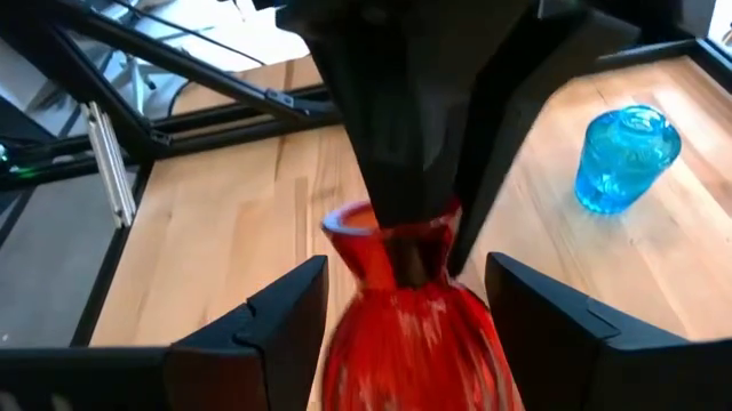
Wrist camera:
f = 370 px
point (259, 361) depth from viewpoint (centimeters) = 5.7
the teal vase seen at (623, 159) vs point (351, 233) farther = teal vase seen at (623, 159)
point (444, 384)/point (154, 279) closer to camera = point (444, 384)
estimated depth of point (181, 328) (centimeters) = 36.7
